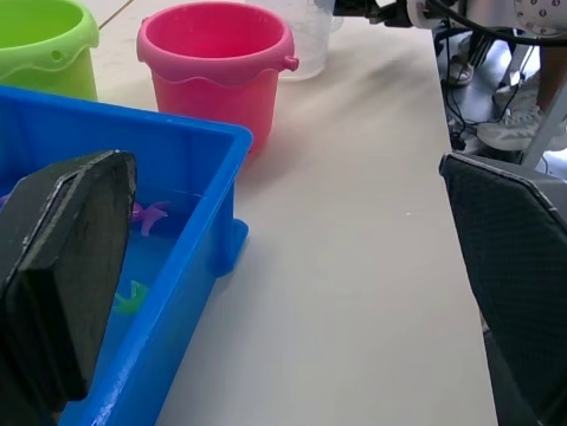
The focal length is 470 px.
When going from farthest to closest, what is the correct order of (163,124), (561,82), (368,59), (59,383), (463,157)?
(561,82) → (368,59) → (163,124) → (463,157) → (59,383)

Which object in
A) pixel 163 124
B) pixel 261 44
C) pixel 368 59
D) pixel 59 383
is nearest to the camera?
pixel 59 383

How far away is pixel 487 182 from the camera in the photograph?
0.08 metres

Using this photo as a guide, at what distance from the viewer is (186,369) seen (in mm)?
235

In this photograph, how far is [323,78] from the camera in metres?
0.48

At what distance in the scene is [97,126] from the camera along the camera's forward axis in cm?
26.7

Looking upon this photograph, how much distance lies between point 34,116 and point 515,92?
1394mm

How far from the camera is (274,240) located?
0.31 metres

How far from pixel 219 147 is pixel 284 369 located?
0.12 m

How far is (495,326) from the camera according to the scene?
0.268 feet

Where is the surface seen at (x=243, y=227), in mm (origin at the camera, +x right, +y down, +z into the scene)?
(-26, 9, 289)

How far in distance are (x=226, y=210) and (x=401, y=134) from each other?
227 millimetres

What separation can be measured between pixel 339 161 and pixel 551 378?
0.32m

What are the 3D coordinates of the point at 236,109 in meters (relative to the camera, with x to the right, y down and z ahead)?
(-0.033, -0.071, 0.310)

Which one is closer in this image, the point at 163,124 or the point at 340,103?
the point at 163,124

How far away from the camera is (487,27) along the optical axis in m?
0.41

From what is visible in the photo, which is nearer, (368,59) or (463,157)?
(463,157)

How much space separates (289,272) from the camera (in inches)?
11.45

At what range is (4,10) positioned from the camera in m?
0.35

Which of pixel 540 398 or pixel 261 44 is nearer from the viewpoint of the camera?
pixel 540 398

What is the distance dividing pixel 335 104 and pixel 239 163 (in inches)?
9.50

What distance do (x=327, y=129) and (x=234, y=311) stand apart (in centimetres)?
21.2

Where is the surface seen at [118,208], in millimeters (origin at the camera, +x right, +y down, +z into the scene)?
(-31, -1, 84)
